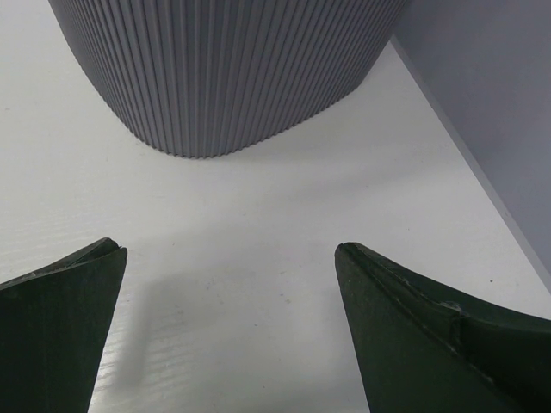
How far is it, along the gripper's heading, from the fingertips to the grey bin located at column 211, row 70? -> roughly 7.2 centimetres
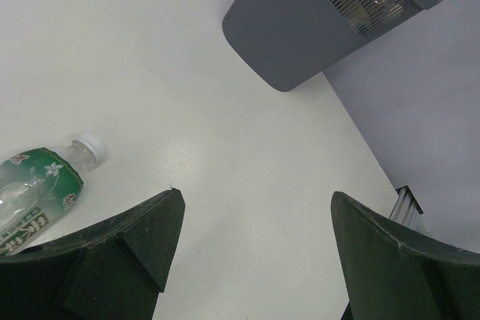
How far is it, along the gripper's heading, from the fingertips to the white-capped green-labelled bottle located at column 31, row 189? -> roughly 5.0 centimetres
